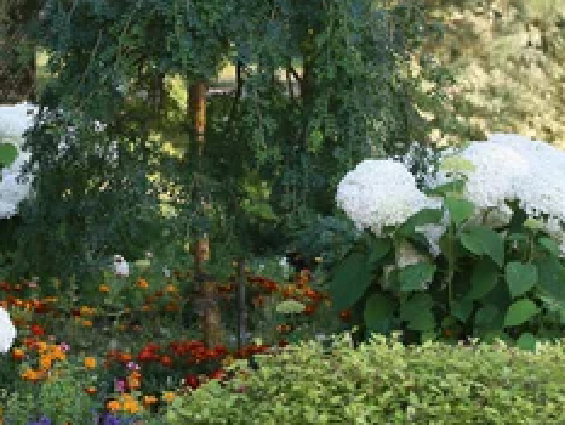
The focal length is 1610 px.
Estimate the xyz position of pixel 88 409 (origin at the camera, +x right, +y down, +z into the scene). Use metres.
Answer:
(-0.67, 0.68, 5.51)

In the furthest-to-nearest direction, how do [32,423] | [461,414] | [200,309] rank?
1. [200,309]
2. [32,423]
3. [461,414]

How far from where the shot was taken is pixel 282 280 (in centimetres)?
738

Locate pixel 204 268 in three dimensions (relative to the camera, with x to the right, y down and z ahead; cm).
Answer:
(-31, 22, 634)

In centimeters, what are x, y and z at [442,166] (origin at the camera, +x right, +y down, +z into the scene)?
(54, -16, 553)

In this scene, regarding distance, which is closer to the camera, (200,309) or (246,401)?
(246,401)

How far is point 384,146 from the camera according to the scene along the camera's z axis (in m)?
6.14

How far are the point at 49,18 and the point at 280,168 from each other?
1031 mm

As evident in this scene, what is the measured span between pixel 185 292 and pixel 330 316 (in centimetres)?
88

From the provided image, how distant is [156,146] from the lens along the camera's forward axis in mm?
6197

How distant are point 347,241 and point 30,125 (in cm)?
165

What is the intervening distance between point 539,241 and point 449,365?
1355 mm

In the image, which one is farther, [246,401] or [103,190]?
[103,190]

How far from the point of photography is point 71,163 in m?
5.99

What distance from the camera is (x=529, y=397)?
3994 mm

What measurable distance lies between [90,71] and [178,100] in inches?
28.3

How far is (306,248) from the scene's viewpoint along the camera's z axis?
18.8 feet

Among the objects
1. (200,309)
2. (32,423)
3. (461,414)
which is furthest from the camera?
(200,309)

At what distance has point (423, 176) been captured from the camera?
19.4 ft

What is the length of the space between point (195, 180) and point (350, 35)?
31.4 inches

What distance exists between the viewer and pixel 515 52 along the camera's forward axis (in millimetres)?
13674

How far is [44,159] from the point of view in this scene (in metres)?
6.02
